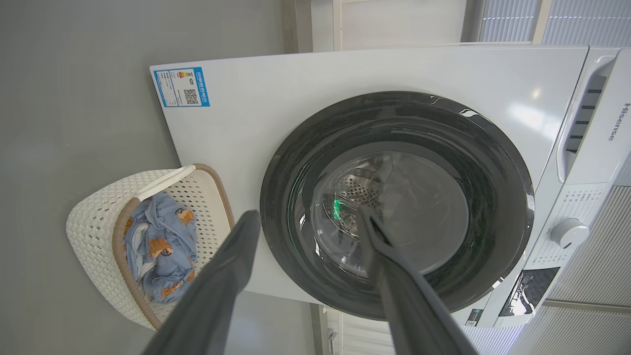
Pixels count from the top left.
The knob at (567, 232) measures 0.048 m across.
The distance separating the door at (296, 162) and the knob at (567, 232) is roughly 0.450 m.
